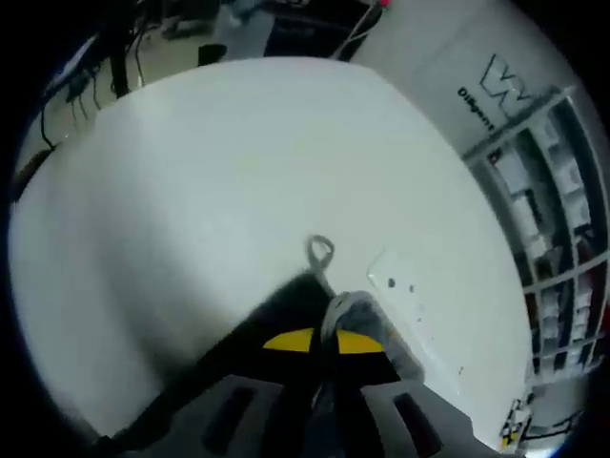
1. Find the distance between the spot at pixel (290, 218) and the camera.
19.3 cm
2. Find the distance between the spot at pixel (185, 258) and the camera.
14.2 cm
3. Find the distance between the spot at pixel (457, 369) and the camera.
21.8 cm
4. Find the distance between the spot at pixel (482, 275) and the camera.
33.2 cm
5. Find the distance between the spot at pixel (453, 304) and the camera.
25.4 cm
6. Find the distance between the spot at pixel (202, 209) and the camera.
16.1 cm
